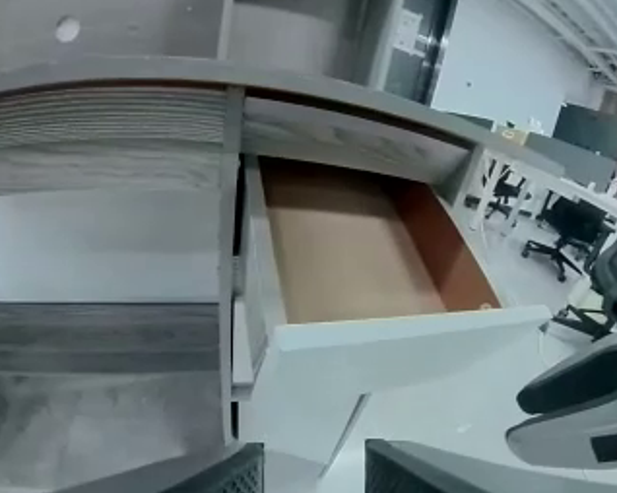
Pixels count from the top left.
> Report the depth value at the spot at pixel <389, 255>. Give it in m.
0.278 meters
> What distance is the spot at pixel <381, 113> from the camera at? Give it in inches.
8.8 inches
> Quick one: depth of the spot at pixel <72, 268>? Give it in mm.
494 millimeters
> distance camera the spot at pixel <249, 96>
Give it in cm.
19.3 centimeters
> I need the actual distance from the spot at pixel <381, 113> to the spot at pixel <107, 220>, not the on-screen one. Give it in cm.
49.0 centimeters
